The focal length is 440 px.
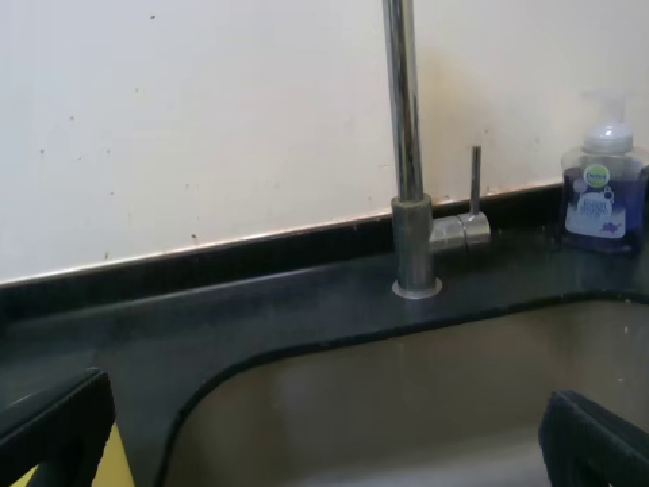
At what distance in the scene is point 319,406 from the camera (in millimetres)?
413

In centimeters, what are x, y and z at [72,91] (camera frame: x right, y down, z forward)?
(-25.7, -15.5, 45.1)

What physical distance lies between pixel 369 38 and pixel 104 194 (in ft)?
1.092

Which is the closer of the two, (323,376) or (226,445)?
(226,445)

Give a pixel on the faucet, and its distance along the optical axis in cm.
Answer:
[403, 135], 39.9 cm

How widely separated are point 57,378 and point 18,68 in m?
0.306

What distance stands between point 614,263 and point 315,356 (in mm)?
315

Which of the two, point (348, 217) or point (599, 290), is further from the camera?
point (348, 217)

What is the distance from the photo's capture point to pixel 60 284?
51.3cm

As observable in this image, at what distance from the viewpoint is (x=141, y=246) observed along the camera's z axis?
520 millimetres

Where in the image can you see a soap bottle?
(603, 190)

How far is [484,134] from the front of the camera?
512 millimetres

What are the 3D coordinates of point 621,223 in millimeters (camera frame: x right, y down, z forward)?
(314, -21, 465)

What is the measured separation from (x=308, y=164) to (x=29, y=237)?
1.085 ft

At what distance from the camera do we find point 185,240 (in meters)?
0.521

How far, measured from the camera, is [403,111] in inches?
15.36

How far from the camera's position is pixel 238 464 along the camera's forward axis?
0.378 meters

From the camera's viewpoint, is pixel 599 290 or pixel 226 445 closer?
pixel 226 445

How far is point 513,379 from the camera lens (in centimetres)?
42.1
